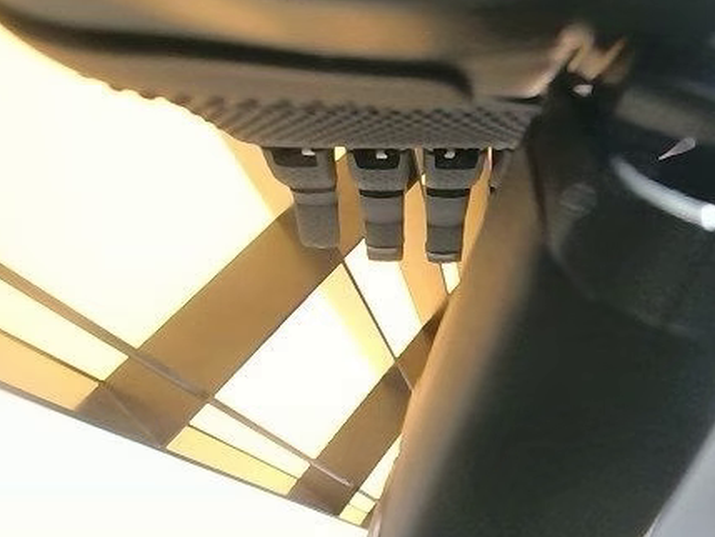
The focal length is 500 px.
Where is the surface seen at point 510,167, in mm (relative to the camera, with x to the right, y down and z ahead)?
(19, -12, 61)

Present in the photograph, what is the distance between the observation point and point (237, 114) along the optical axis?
0.239 ft

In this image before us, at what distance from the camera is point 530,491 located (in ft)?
0.21

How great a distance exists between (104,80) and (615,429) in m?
0.07

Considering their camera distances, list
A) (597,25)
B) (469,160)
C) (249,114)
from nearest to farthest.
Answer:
1. (597,25)
2. (249,114)
3. (469,160)

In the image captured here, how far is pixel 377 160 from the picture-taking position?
0.430 feet

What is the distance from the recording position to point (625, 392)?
0.05 m

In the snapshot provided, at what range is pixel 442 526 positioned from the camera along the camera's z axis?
73 mm

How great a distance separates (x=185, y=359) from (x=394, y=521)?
0.62m

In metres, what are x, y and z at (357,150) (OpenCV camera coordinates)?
(0.000, -0.028, 0.127)

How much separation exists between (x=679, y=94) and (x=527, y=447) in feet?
0.15

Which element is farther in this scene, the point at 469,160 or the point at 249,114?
the point at 469,160

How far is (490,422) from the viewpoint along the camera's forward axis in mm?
64

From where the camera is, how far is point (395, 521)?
0.270 feet

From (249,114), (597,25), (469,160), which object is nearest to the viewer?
(597,25)

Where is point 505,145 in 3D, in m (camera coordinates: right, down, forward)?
(0.023, -0.019, 0.078)

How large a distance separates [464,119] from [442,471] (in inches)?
1.93

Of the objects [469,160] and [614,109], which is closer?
[614,109]

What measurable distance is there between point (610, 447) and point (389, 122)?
0.169 ft

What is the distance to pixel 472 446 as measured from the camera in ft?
0.22

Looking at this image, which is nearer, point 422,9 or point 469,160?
point 422,9

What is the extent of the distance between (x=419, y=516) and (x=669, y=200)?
5.8cm

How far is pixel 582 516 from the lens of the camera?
0.206 ft
